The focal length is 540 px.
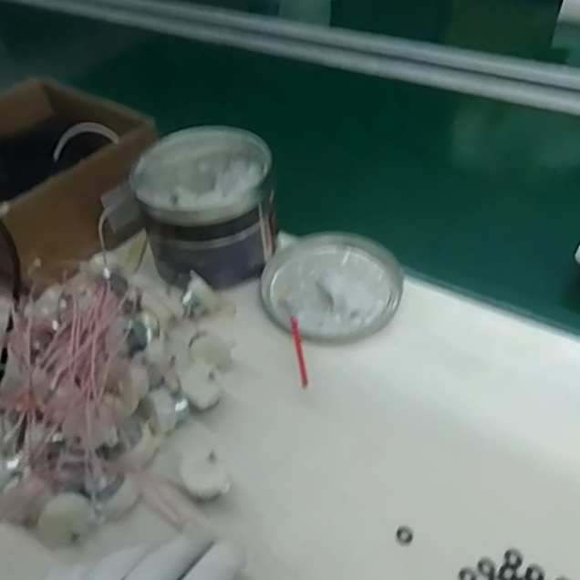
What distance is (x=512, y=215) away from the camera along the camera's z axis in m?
1.667

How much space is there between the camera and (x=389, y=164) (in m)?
1.520

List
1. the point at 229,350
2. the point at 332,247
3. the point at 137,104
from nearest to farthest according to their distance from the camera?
the point at 229,350 < the point at 332,247 < the point at 137,104

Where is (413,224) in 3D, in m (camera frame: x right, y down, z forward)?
(0.374, -0.197, 1.642)

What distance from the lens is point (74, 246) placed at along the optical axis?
1.659ft

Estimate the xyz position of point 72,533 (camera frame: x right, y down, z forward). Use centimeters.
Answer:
(-13.9, 15.6, 34.6)

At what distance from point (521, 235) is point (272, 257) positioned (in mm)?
1393

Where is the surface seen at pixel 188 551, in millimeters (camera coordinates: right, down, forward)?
(-60, 154, 320)

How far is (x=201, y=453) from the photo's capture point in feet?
1.226

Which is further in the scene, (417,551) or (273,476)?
(273,476)

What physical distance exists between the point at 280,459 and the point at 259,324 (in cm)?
12.5

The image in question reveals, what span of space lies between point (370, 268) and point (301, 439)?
0.609 ft

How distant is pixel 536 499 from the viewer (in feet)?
1.198

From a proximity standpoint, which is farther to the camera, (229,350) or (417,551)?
(229,350)

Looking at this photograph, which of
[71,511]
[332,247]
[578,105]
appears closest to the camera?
[71,511]

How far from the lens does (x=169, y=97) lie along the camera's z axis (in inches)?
43.98

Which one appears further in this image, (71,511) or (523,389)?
(523,389)

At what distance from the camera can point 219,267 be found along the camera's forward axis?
1.661 feet

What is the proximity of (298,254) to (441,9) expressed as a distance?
3.591ft

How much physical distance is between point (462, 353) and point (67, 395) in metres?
0.303

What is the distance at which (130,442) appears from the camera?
0.378 m

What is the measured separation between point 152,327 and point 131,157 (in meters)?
0.177

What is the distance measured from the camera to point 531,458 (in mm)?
385
